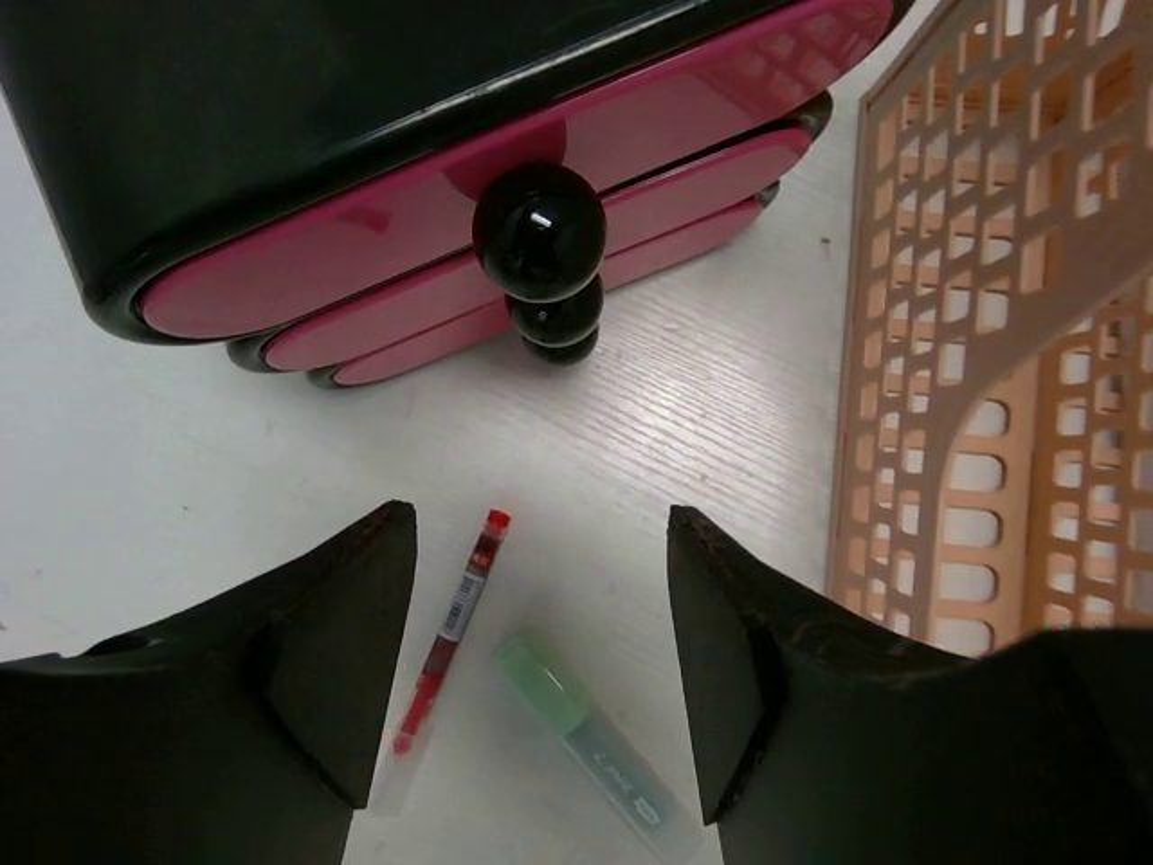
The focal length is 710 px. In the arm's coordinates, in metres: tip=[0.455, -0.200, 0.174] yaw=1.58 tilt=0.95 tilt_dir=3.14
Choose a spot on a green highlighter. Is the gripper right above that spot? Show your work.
Green highlighter: pixel (586, 730)
Spot straight below the gripper: (545, 501)
Error right in the image ≈ 0.018 m
Error up in the image ≈ -0.094 m
Image right, in the arm's axes = (cos(yaw), sin(yaw)) = (cos(1.58), sin(1.58)) = (-0.009, 1.000)
Image up, in the arm's axes = (-sin(yaw), cos(yaw)) = (-1.000, -0.009)
Move = error right · image right + error up · image up = 0.018 · (-0.009, 1.000) + (-0.094) · (-1.000, -0.009) = (0.094, 0.019) m
New position = tip + move = (0.455, -0.200) + (0.094, 0.019) = (0.549, -0.181) m
Length of the move = √(0.094² + 0.019²) = 0.096 m
Lined up (within 0.02 m)? 0.096 ≥ 0.02, so no
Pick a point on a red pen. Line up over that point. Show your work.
Red pen: pixel (451, 622)
Spot straight below the gripper: (545, 501)
Error right in the image ≈ -0.039 m
Error up in the image ≈ -0.052 m
Image right, in the arm's axes = (cos(yaw), sin(yaw)) = (cos(1.58), sin(1.58)) = (-0.009, 1.000)
Image up, in the arm's axes = (-sin(yaw), cos(yaw)) = (-1.000, -0.009)
Move = error right · image right + error up · image up = -0.039 · (-0.009, 1.000) + (-0.052) · (-1.000, -0.009) = (0.052, -0.039) m
New position = tip + move = (0.455, -0.200) + (0.052, -0.039) = (0.507, -0.239) m
Length of the move = √(0.052² + (-0.039)²) = 0.065 m
Lined up already (within 0.02 m)? 0.065 ≥ 0.02, so no
